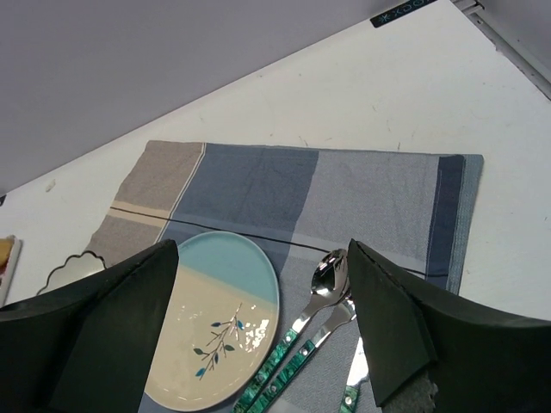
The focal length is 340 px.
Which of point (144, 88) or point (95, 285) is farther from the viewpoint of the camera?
point (144, 88)

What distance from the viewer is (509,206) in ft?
1.087

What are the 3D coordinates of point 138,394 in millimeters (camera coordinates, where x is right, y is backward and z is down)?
(-45, -109, 60)

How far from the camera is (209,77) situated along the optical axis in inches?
24.65

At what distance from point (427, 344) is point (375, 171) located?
0.358 metres

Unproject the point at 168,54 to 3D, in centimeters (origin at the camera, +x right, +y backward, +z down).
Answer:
(-18.7, -58.1, -27.2)

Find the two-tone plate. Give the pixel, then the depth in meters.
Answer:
[216, 336], 0.380 meters

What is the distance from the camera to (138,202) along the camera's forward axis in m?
0.563

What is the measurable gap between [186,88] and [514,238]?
57.1cm

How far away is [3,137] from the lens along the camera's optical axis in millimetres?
664

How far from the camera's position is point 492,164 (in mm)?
359

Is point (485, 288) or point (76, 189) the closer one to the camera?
point (485, 288)

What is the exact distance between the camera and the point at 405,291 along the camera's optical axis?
0.089m

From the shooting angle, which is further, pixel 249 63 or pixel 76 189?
pixel 76 189

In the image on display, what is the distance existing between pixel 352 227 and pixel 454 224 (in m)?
0.104

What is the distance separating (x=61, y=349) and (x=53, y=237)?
2.162 feet

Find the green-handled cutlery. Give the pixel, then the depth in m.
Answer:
(286, 347), 0.341 m

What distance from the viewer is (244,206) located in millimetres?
466

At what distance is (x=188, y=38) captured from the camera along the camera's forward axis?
0.563 m
